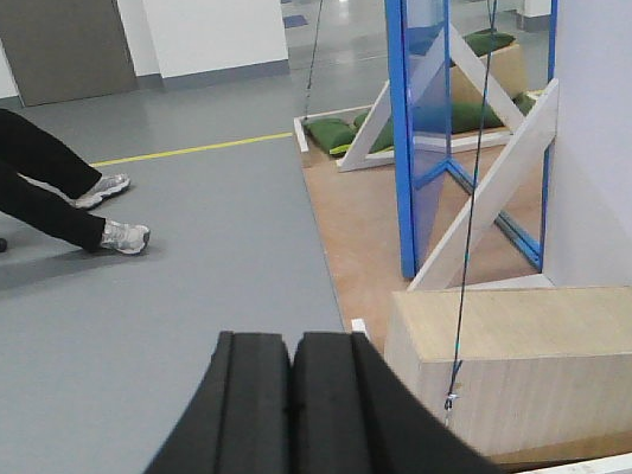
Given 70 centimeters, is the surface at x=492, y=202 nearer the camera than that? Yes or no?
No.
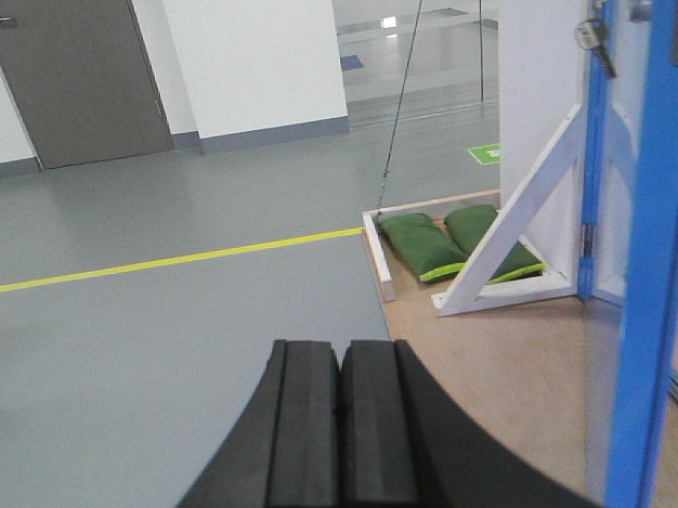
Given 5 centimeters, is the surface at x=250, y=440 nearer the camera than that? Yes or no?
No.
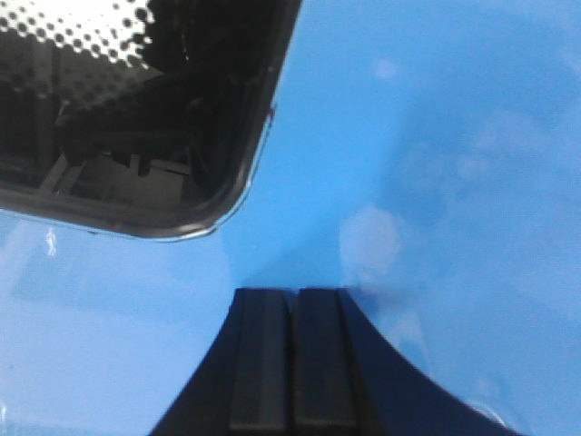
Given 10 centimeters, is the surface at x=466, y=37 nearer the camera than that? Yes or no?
Yes.
